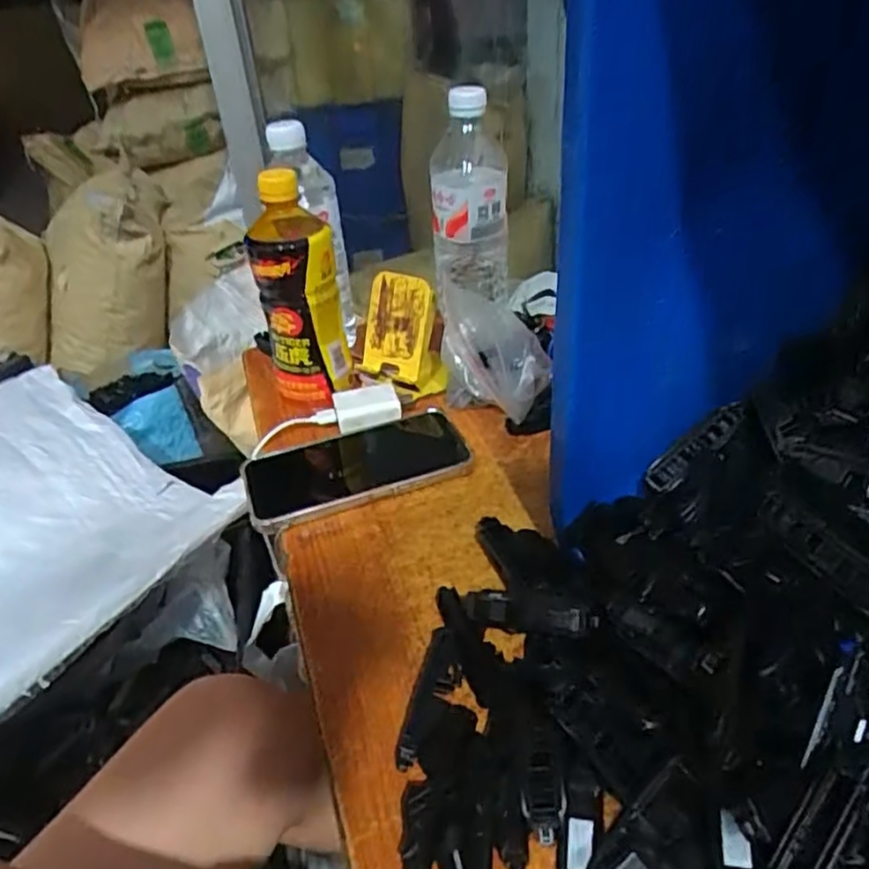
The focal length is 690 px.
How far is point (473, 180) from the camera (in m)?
0.60
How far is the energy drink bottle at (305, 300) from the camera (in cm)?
57.7
